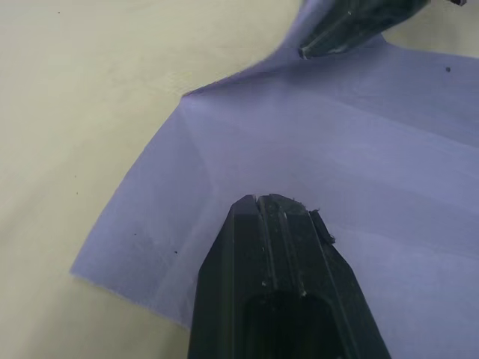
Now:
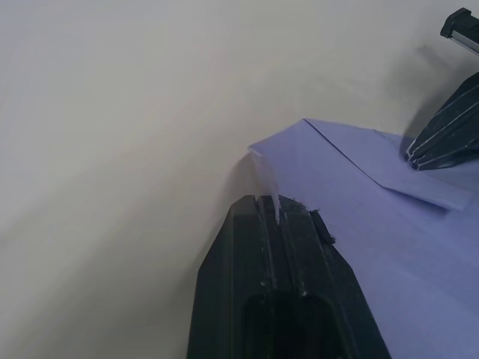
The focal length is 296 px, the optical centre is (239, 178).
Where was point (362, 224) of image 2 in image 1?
[239, 165]
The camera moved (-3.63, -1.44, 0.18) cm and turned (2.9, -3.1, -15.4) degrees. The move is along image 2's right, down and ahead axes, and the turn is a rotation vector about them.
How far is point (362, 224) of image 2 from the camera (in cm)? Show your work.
Match in image 1: (239, 165)
Lens distortion: small
With the camera's turn undone = (239, 165) rotated by (-2.9, 3.1, 15.4) degrees = (256, 182)
Parallax in x = 256 - 362 = -106 px
Pixels from centre = 256 - 239 = 17 px
Depth = (focal length · move right - pixels from centre · move ahead) / parallax = (296 · (-3.63) - 17 · 0.18) / (-106) = (-1074.48 - 3.06) / (-106) = -1077.54 / (-106) = 10.2 cm
